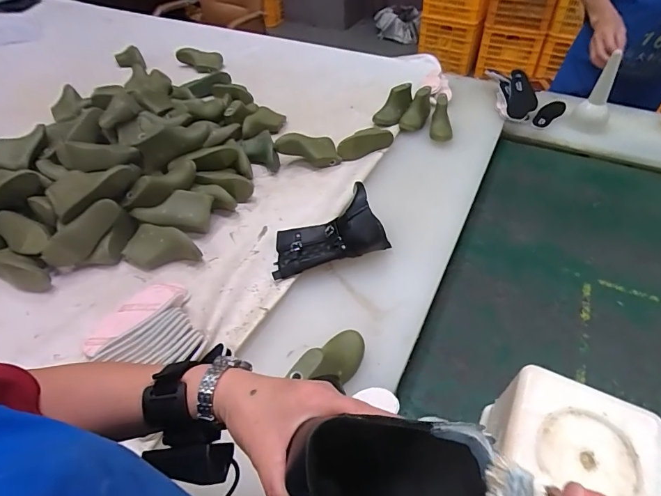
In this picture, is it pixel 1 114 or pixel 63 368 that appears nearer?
pixel 63 368

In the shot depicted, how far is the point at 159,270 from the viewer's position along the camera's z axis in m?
0.754

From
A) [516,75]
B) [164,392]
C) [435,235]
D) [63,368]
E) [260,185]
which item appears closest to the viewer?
[164,392]

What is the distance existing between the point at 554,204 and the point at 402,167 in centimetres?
36.9

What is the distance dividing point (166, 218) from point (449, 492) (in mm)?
685

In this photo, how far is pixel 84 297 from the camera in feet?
2.348

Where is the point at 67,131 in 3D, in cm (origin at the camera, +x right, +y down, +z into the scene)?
(-57.4, -25.6, 92.5)

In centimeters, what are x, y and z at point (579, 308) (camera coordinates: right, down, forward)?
(45.6, 11.1, 71.5)

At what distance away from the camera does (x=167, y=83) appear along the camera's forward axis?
1121 mm

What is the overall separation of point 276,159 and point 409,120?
394mm

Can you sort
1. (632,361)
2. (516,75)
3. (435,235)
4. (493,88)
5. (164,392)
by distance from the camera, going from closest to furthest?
1. (164,392)
2. (632,361)
3. (435,235)
4. (516,75)
5. (493,88)

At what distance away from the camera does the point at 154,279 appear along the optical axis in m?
0.739

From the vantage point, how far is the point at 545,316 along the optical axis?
706mm

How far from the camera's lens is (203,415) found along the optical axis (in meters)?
0.316

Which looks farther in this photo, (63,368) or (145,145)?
(145,145)

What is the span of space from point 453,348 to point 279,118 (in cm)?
72.5

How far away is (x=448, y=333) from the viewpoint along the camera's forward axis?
27.24 inches

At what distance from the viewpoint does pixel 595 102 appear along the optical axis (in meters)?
1.028

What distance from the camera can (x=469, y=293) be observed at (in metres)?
0.748

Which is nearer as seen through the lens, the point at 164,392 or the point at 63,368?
the point at 164,392

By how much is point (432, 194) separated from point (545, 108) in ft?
1.617

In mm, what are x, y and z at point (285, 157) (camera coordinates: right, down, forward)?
(-104, -212, 954)

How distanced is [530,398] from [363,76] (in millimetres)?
1325
